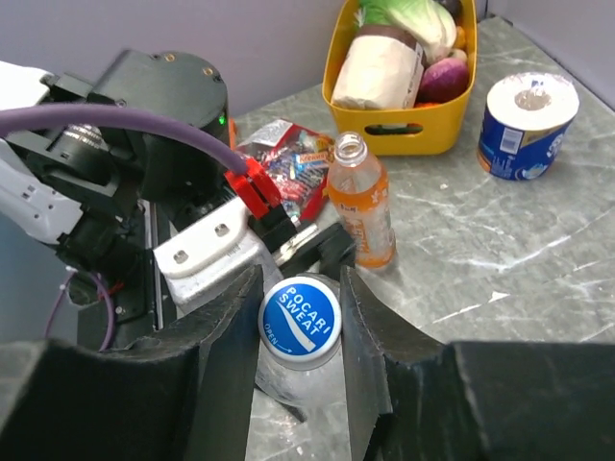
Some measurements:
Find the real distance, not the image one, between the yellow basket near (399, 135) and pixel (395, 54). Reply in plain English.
The distance is about 10.9 cm.
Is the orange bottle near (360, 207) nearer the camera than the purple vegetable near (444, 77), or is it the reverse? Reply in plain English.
Should be the orange bottle.
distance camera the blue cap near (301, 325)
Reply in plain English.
12.8 cm or so.
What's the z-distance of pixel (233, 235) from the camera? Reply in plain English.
15.6 cm.
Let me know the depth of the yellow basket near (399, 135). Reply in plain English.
Close to 54.5 cm.
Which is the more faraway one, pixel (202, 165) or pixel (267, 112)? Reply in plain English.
Pixel (267, 112) is the more distant one.
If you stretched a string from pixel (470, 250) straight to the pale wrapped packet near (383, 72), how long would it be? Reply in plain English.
That's roughly 26.0 cm.
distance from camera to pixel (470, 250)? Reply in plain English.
49.8 cm.
